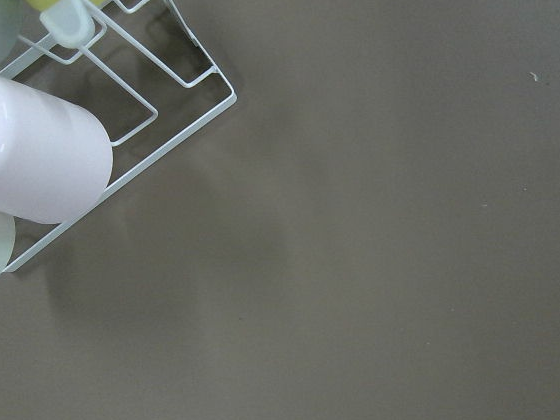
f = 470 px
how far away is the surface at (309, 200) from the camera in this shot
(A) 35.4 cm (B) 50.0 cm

(A)

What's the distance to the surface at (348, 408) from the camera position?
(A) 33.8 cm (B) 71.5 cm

(A)

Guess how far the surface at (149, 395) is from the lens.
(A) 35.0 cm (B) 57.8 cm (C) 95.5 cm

(A)

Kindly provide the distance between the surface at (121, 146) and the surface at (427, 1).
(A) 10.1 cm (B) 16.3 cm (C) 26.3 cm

(C)

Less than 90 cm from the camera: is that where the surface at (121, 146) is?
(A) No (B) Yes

(B)

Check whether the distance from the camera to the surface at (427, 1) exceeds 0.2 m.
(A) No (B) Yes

(B)

